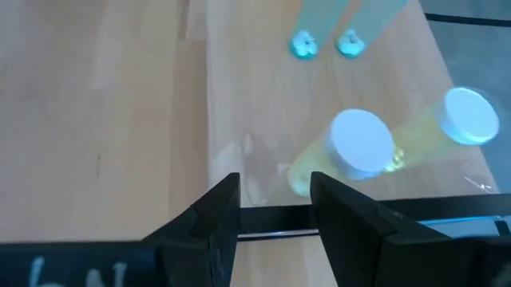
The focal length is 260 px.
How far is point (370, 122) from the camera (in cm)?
10.4
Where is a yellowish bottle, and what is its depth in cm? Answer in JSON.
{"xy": [457, 124], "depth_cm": 11.4}
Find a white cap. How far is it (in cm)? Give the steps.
Pixel: (359, 143)
Edges: (333, 118), (383, 168)
Apparent size = √((383 − 333)² + (168 − 118)²) = 71 px
True size ≈ 2.7 cm
Depth = focal length × true size ÷ apparent size = 260 × 2.7 ÷ 71 = 9.9 cm
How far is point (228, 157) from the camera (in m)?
0.152
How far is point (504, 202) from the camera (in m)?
0.139
